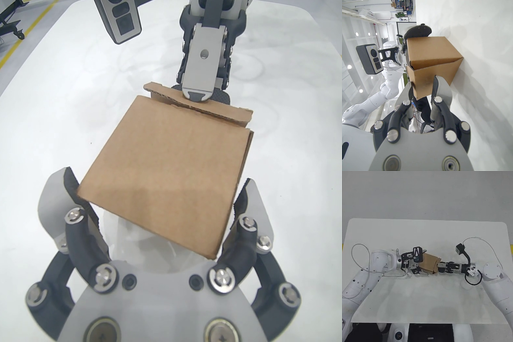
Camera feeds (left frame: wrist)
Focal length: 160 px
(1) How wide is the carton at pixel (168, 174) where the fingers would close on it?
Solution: 8.8 centimetres
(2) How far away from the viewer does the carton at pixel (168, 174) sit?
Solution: 9.5 centimetres
